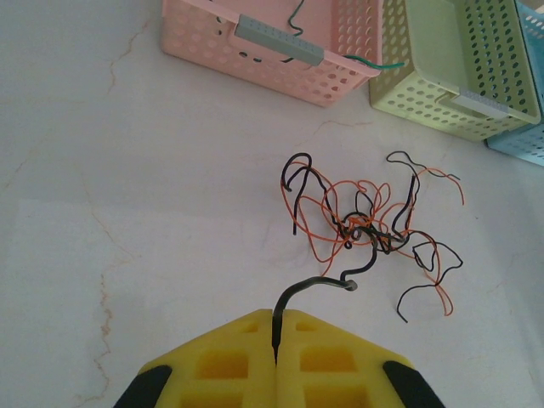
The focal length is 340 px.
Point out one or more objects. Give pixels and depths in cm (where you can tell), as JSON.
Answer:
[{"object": "black cable", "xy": [317, 280]}, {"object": "pink basket", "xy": [221, 47], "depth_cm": 30.2}]

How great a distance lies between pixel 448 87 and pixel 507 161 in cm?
23.1

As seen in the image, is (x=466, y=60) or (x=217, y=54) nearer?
(x=217, y=54)

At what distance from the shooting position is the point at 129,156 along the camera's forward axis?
0.28 m

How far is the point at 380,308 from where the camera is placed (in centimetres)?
34.0

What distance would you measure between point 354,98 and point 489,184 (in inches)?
9.38

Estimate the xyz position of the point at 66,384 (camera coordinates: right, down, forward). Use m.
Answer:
(-0.140, 0.123, 0.225)

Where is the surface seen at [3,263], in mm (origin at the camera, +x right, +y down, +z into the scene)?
(-187, 42, 230)

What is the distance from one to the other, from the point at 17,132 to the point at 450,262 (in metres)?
0.45

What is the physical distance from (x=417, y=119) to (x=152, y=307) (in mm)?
379

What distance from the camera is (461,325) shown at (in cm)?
37.6

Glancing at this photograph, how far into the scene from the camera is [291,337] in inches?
2.93

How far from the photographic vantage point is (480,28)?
1.676 ft

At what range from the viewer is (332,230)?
34.4 centimetres

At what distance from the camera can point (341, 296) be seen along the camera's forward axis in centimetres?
32.7

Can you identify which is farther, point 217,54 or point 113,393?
point 217,54

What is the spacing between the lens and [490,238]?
0.44 m

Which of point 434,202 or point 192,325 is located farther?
point 434,202
